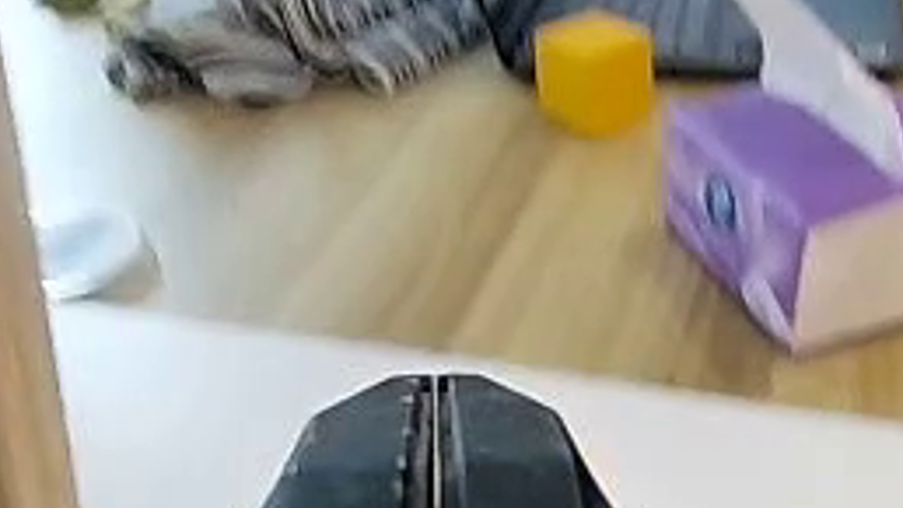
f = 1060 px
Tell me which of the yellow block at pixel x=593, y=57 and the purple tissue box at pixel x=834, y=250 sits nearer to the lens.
the purple tissue box
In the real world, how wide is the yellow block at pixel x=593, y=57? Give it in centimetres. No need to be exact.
6 centimeters
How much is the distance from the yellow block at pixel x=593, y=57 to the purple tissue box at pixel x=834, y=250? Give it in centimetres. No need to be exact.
20 centimeters
